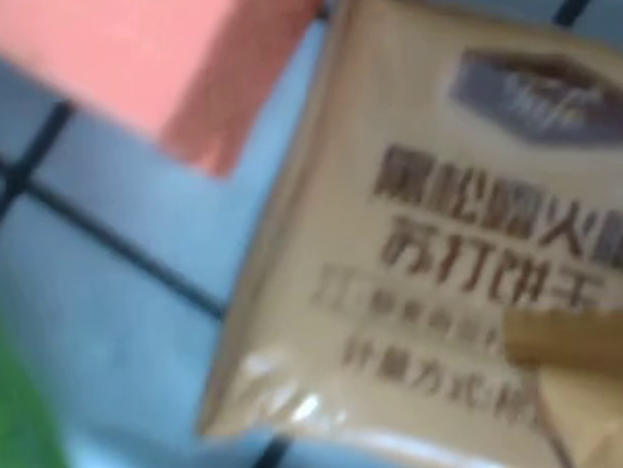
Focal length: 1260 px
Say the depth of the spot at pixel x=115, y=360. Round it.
0.17 meters
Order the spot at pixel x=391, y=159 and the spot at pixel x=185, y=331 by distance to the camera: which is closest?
the spot at pixel x=391, y=159
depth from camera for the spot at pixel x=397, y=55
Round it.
0.14 meters
